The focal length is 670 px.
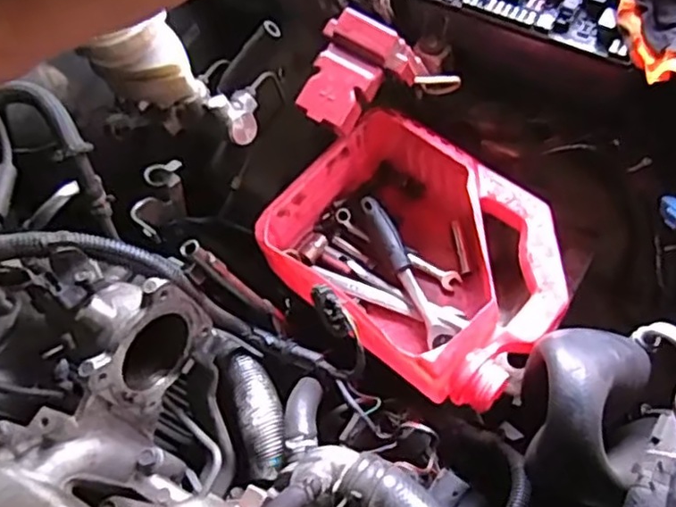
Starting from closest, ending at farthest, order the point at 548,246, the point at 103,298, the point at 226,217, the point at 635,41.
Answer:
the point at 103,298, the point at 635,41, the point at 548,246, the point at 226,217

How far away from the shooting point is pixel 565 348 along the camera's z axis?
50.2 cm

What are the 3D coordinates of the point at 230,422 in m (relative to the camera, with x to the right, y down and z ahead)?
(-0.089, 0.145, 0.588)

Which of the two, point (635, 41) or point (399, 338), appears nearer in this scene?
point (635, 41)

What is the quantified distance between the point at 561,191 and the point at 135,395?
47.0 centimetres

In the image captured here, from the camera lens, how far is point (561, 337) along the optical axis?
0.519 meters

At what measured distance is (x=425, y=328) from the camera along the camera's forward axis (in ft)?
2.196

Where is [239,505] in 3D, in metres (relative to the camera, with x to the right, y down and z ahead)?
(-0.067, 0.176, 0.479)

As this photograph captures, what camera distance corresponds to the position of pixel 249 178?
0.790 m

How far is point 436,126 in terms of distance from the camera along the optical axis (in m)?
0.699

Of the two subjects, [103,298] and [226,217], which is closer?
[103,298]

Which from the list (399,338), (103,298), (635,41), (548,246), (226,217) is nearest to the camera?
(103,298)

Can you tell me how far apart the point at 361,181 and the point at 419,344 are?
0.648 feet

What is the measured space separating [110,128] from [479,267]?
15.48 inches

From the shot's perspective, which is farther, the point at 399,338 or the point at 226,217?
the point at 226,217

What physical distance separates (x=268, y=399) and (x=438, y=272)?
8.66 inches

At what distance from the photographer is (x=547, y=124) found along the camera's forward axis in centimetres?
63.8

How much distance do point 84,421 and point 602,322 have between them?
506mm

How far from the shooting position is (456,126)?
685 mm

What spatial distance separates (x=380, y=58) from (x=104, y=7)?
0.273 meters

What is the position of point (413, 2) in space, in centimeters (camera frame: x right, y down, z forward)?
(7.6, -24.6, 65.9)

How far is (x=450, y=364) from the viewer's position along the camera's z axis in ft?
1.832

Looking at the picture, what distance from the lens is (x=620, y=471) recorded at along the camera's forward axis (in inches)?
18.67
